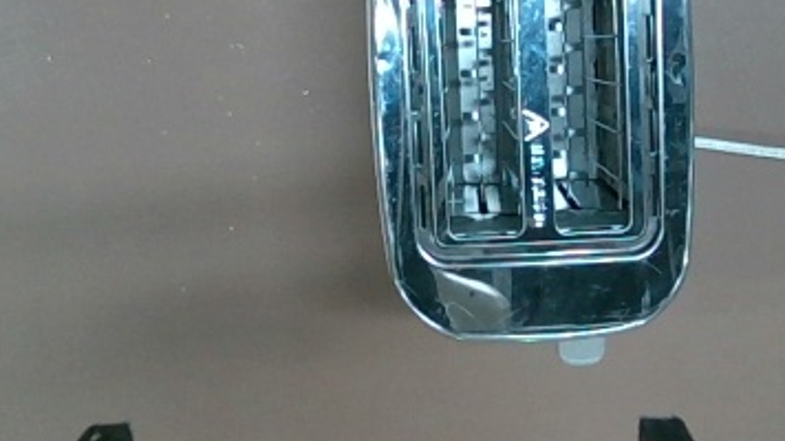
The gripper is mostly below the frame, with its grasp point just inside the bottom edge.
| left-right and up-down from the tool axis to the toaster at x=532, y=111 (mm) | 56 to the right, 37 up |
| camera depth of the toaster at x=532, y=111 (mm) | 411 |
